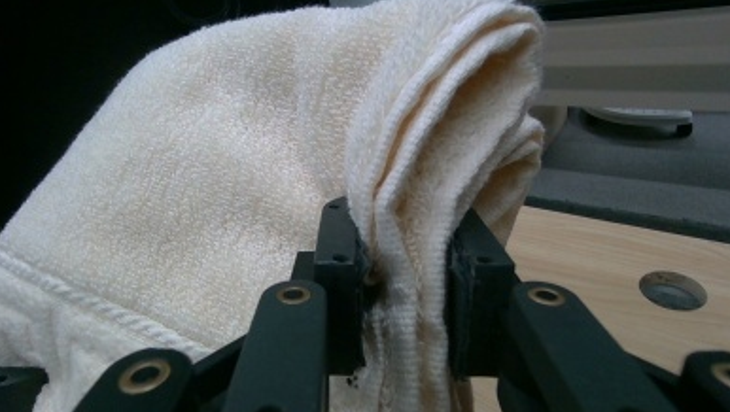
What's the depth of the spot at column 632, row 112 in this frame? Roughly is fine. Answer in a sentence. Its depth is about 63 inches.
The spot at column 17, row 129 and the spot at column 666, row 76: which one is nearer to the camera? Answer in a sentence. The spot at column 17, row 129 is closest.
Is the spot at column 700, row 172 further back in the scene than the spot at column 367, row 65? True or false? True.
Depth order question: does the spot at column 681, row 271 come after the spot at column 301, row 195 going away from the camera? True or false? True.
